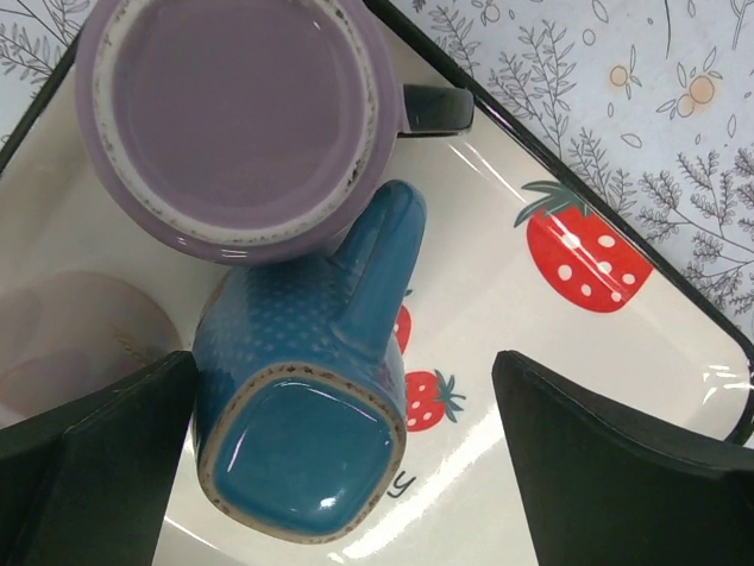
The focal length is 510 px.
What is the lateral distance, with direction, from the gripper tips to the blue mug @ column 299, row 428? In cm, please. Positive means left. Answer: 1.2
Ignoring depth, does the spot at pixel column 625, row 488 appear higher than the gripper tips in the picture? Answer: no
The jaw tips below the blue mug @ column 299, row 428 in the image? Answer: no
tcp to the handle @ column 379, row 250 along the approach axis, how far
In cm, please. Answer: 2.9
